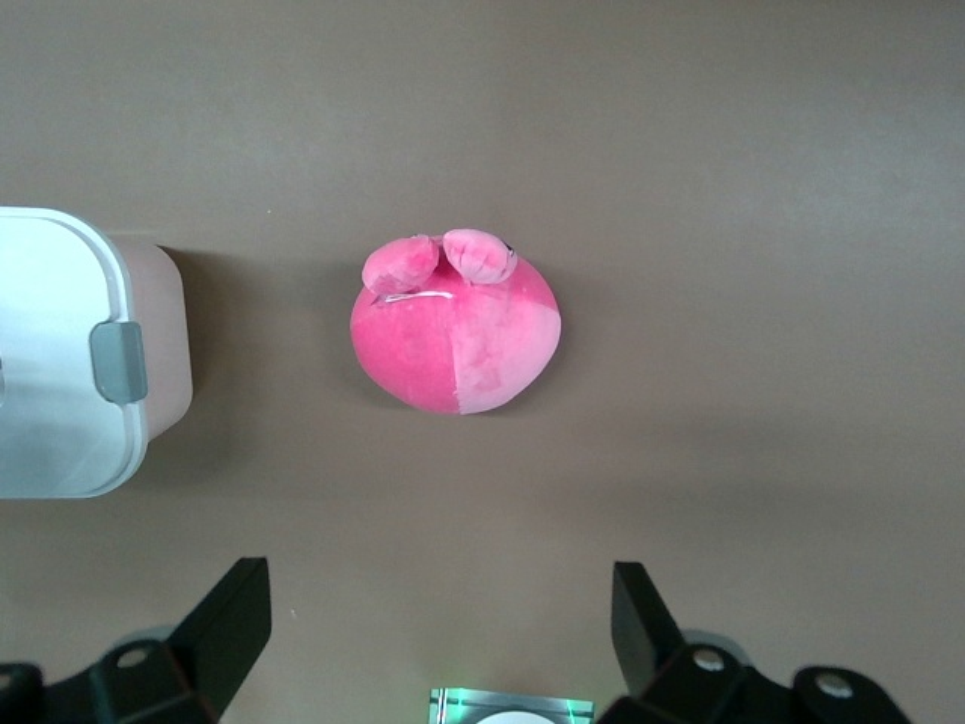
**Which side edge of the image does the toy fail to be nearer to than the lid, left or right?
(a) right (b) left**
(b)

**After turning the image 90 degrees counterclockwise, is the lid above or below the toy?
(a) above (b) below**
(b)

